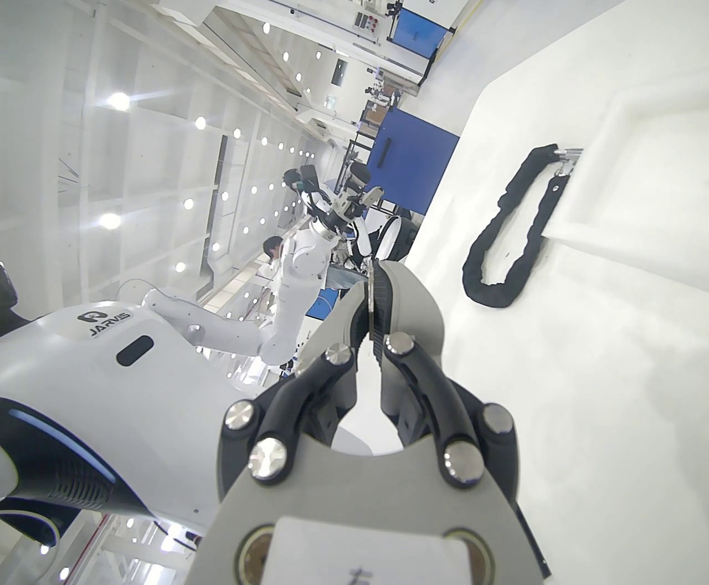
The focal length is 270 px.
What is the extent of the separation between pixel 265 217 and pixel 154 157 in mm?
2790

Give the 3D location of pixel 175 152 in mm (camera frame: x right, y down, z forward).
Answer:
(-2717, -1886, 3832)

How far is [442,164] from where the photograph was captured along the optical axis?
126.6cm

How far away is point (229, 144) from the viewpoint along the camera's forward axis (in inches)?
194.46

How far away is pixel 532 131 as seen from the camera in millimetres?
446

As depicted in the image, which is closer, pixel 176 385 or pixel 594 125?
pixel 594 125

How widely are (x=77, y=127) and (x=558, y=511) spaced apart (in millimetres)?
4234

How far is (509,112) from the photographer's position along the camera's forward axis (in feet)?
1.785

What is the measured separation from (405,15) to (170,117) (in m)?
4.006

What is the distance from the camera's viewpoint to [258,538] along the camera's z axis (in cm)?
4.6

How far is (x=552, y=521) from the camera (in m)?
0.204

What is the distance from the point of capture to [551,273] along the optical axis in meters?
0.309

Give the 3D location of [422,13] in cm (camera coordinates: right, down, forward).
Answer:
(103.6, -419.4, 398.8)

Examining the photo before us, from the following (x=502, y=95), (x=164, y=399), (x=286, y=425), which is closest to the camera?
(x=286, y=425)

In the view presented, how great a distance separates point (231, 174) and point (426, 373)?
6041mm

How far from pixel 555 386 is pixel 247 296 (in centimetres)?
617.3

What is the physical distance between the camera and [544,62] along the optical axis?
466mm

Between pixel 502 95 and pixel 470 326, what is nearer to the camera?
pixel 470 326

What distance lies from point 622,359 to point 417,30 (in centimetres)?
595.0

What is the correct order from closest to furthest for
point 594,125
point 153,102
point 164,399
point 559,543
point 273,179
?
1. point 559,543
2. point 594,125
3. point 164,399
4. point 153,102
5. point 273,179

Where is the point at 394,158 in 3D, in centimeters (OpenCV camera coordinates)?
(17.9, -56.2, 124.2)

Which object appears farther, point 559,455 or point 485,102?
point 485,102

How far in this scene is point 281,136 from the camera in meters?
6.064
